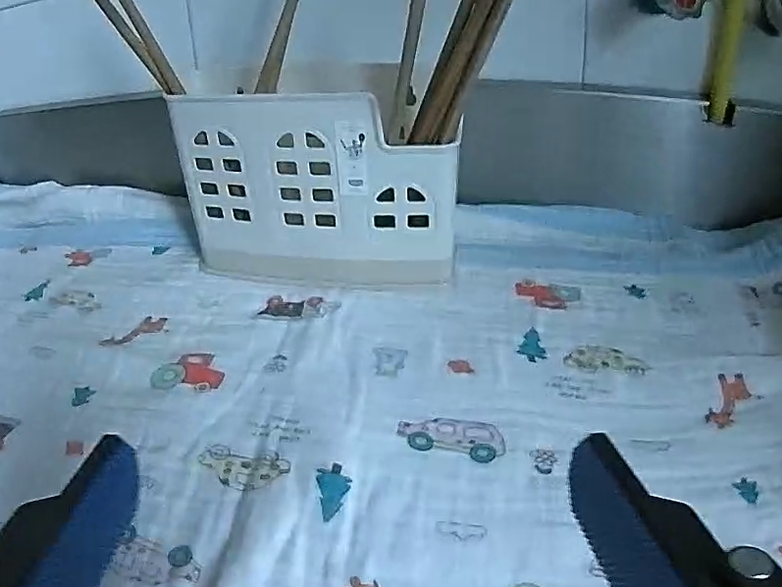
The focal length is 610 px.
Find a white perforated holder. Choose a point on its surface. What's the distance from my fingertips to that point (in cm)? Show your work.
Where the fingertips would meet: pixel (353, 446), depth ≈ 12.9 cm
White perforated holder: pixel (299, 189), depth ≈ 39.3 cm
Ahead = object depth - fingertip depth = 39.3 - 12.9 = 26.4 cm
Right of the fingertips ≈ -3.3 cm
Down from the fingertips ≈ -9.5 cm
Distance = sqrt(ahead^2 + right^2 + down^2) = sqrt(26.4^2 + (-3.3)^2 + (-9.5)^2) = 28.3 cm
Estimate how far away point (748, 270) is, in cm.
40.1
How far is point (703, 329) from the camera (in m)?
0.353
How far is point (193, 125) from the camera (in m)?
0.383
